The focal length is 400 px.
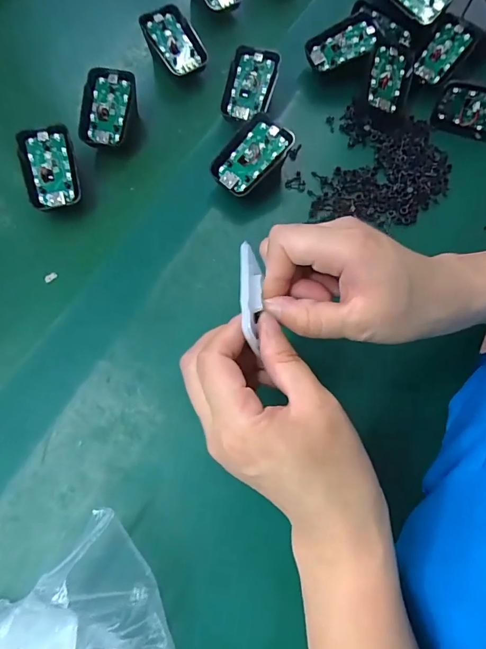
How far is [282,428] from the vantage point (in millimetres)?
178

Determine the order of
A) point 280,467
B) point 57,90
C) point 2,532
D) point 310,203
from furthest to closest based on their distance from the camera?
point 57,90, point 310,203, point 2,532, point 280,467

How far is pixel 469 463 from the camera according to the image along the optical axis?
198mm

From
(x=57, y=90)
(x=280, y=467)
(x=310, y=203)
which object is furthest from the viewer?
(x=57, y=90)

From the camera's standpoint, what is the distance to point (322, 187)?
1.177ft

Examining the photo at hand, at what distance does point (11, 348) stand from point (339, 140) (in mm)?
342

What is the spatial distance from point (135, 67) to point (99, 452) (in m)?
0.382

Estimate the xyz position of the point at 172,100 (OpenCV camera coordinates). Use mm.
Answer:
(-72, -231, 412)

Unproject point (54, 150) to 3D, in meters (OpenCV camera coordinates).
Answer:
(-0.160, -0.147, 0.338)

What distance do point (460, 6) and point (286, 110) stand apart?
0.208 metres

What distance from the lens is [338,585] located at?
0.176m

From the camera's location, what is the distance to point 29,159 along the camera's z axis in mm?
337

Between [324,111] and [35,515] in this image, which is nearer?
[35,515]

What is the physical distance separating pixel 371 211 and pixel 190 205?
6.34 inches

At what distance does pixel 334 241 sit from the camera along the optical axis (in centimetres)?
20.1

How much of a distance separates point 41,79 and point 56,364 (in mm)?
652

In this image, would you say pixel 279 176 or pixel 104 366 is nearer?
pixel 104 366

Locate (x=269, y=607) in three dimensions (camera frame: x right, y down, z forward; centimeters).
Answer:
(1.7, 18.0, 25.4)

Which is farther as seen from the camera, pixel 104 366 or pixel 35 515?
pixel 104 366

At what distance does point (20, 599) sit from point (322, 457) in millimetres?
205

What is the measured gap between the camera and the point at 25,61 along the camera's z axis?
0.679 m

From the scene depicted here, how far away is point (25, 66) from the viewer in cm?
68.4

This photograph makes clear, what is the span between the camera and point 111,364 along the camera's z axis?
0.299 m
